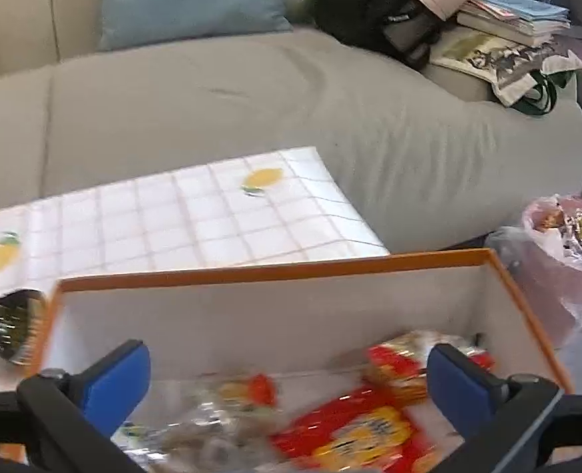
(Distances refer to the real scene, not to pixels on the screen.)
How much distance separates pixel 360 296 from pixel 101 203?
0.38m

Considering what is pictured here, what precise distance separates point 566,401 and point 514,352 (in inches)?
9.23

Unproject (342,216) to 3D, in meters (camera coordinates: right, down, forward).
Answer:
(0.058, -0.023, 0.562)

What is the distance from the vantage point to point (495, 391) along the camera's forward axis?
90 mm

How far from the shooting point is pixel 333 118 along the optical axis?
2.479 feet

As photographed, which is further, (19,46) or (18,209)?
(19,46)

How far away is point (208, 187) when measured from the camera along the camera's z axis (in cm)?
59.9

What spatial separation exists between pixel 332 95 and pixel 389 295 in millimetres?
530

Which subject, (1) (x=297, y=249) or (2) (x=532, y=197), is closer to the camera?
(1) (x=297, y=249)

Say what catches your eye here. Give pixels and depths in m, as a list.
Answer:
- red-and-yellow packet (355,437): 0.304 m

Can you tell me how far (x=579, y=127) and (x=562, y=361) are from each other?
1.569 ft

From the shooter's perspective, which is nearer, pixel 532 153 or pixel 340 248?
pixel 340 248

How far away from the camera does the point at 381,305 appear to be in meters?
0.34

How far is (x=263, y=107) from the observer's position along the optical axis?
2.485 ft

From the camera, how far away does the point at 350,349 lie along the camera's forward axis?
363 mm

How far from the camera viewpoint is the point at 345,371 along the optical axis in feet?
1.24

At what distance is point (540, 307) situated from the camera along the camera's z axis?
79.9 centimetres

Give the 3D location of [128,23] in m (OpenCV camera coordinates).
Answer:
(-0.370, -0.483, 1.025)
